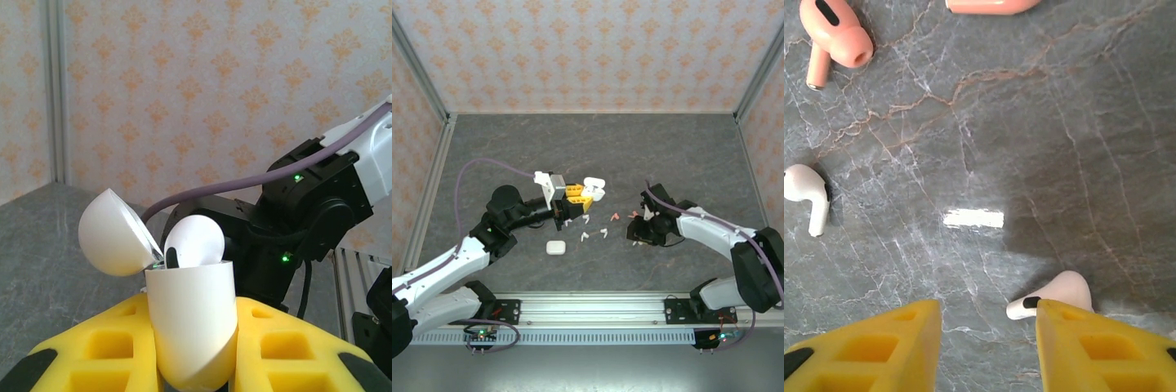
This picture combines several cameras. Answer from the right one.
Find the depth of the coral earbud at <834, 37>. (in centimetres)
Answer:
~9.4 cm
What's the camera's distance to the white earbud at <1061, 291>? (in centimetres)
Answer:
~9.7 cm
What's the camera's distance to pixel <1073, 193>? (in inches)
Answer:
~3.6 in
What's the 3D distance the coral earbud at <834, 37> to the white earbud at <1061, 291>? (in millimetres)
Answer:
~102 mm
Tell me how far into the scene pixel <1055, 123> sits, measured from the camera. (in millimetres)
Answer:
~87 mm
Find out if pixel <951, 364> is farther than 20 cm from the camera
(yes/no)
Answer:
No
